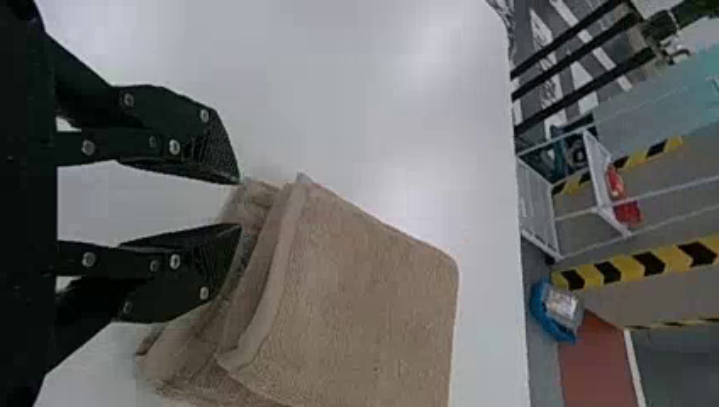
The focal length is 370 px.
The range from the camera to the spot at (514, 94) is 8.1 feet.
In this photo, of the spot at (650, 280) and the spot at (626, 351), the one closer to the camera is the spot at (650, 280).
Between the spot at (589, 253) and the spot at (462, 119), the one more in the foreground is the spot at (462, 119).
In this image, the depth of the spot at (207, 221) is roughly 0.9 feet.
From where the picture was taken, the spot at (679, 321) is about 7.2 feet away.
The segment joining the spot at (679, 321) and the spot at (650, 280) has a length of 2.1 feet.
